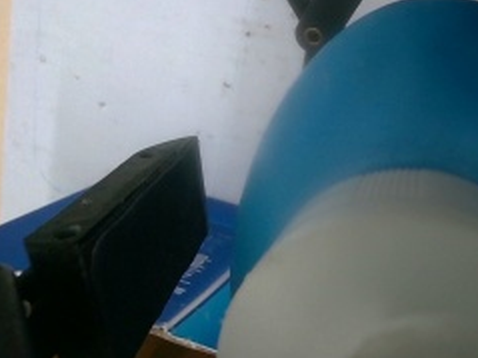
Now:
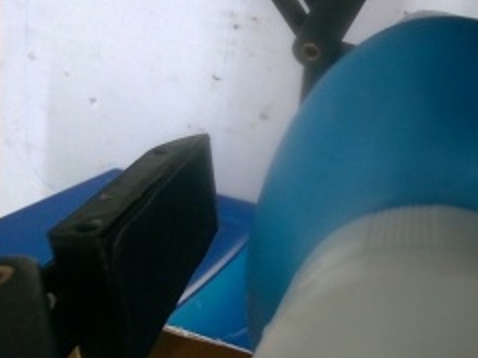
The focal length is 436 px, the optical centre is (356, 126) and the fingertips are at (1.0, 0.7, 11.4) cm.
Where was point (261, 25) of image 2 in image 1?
[273, 32]
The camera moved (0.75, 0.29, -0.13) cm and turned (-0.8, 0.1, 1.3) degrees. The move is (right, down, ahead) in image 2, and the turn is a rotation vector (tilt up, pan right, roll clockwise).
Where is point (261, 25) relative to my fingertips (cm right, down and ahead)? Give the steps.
In image 1: (273, 32)
Lens distortion: small
Without the rotation = (273, 32) rotated by (0.8, -0.1, -1.3) degrees = (270, 28)
Disparity in x = 270 − 261 = 9 px, too small to triangulate
Estimated depth ≈ 34.9 cm
Right of the camera = (x − centre x) × depth ÷ focal length = (261 − 356) × 34.9 ÷ 436 = -7.6 cm
Down from the camera = (y − centre y) × depth ÷ focal length = (25 − 126) × 34.9 ÷ 436 = -8.1 cm
From the fingertips = (right, down, depth) − fingertips = (-7.6, -8.1, 34.9) − (1.0, 0.7, 11.4) = (-8.6, -8.8, 23.5) cm
Between the fingers? no
